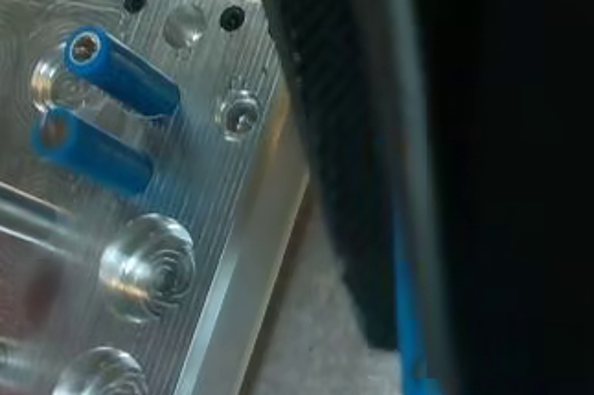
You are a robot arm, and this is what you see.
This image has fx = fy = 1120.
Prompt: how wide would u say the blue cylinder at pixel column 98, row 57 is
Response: approximately 1.6 cm

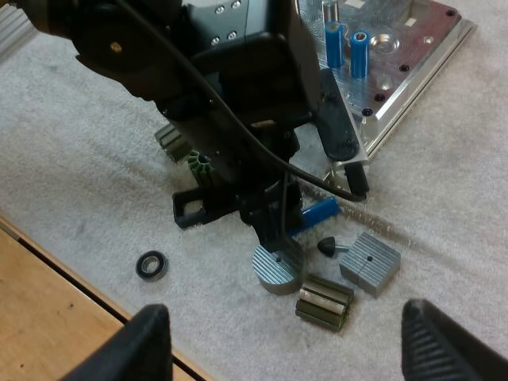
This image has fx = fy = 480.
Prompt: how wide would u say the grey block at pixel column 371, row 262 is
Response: approximately 4.4 cm

